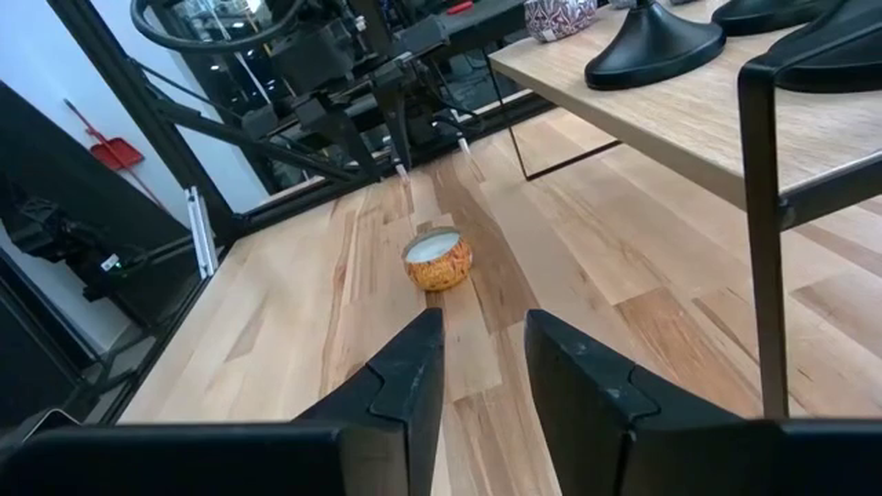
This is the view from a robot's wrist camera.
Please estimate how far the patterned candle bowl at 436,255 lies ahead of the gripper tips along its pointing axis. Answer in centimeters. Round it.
27 centimeters forward.
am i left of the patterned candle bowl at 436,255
no
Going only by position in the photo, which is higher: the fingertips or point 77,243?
Point 77,243.
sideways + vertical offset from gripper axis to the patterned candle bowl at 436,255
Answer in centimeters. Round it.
2 centimeters left and 9 centimeters down.
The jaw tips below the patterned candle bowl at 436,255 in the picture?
Yes.
